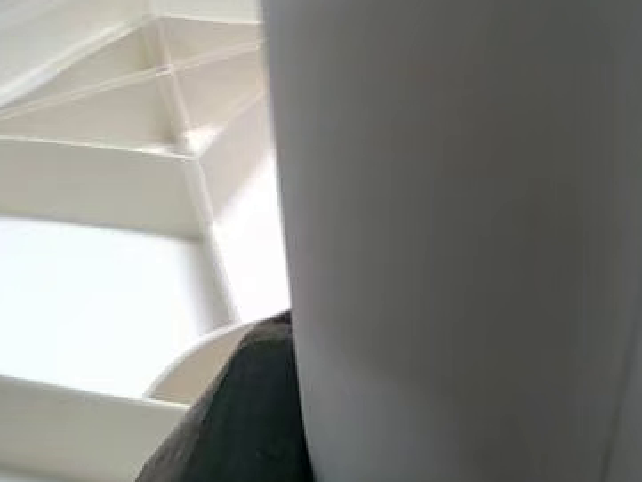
Guess how far point <95, 201> is from the lens. Answer in a sentence. -> The estimated depth of point <95, 201> from the camera is 25.7 centimeters.
Give me the depth of point <269, 347>. Answer in a sentence. -> The estimated depth of point <269, 347> from the camera is 7.1 centimeters.
Give the 3D distance separating point <269, 347> and point <589, 390>. Answer in a sentence. -> The segment joining point <269, 347> and point <589, 390> has a length of 3.2 centimeters.
What depth would a depth sensor at the camera report for point <589, 390>? Answer in a sentence. -> The distance between the camera and point <589, 390> comes out to 5.1 centimeters.
From this vantage point, how far off is point <152, 212>? Answer in a sentence. -> The depth of point <152, 212> is 25.4 centimeters.
